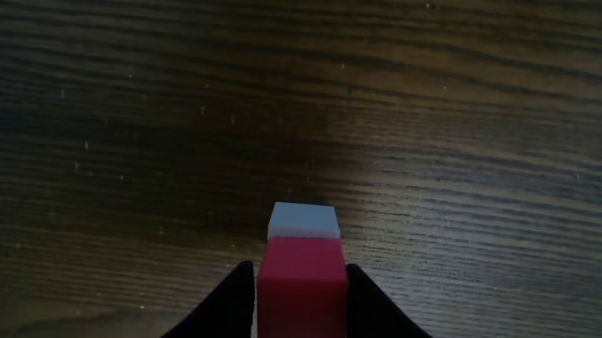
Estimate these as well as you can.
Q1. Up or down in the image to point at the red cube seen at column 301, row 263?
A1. up

